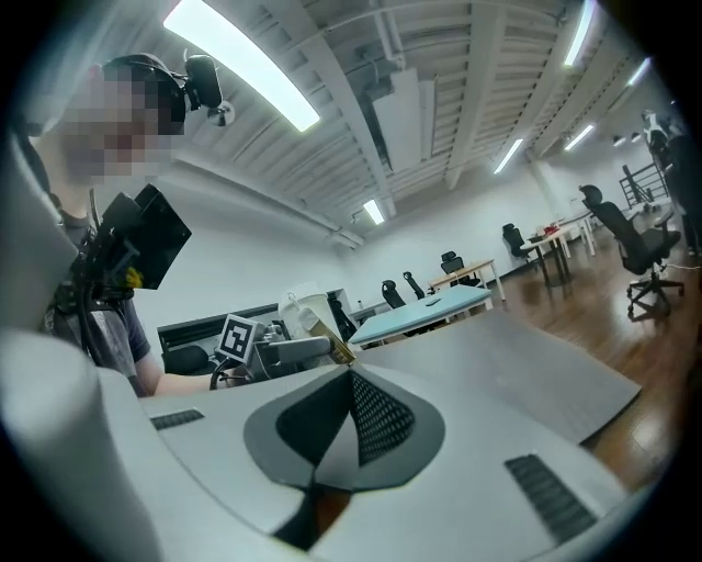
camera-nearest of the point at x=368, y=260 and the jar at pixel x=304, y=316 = the jar at pixel x=304, y=316
